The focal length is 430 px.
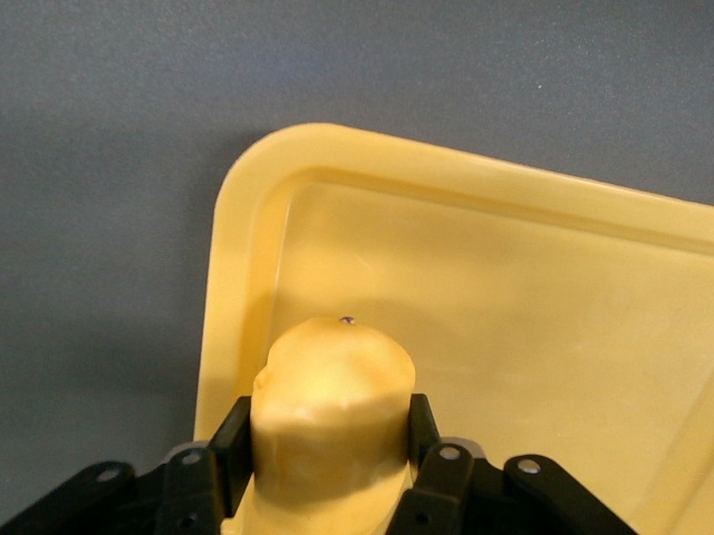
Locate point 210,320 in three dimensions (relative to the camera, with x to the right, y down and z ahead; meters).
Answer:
(-0.057, 0.018, 0.165)

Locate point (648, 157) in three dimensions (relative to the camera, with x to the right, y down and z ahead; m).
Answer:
(0.128, -0.051, 0.190)

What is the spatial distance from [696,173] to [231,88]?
8.09 inches

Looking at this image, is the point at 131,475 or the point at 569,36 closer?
the point at 131,475

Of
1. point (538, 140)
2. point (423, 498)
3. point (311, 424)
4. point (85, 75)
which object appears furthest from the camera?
point (538, 140)

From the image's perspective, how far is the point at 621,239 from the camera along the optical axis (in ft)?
0.636

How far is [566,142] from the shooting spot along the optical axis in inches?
7.19

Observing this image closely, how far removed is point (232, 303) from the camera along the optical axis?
165 millimetres

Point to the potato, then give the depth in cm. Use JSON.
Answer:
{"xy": [333, 412], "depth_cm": 13.1}

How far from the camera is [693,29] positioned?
0.565ft

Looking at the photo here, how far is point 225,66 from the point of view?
158 millimetres

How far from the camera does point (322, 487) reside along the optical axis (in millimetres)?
136

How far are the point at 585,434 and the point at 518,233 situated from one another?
0.125 m

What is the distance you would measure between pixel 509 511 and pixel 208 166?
6.04 inches

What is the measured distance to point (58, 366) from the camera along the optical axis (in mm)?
193

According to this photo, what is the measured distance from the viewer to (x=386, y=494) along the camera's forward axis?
0.478 feet

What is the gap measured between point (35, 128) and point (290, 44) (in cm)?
9.9
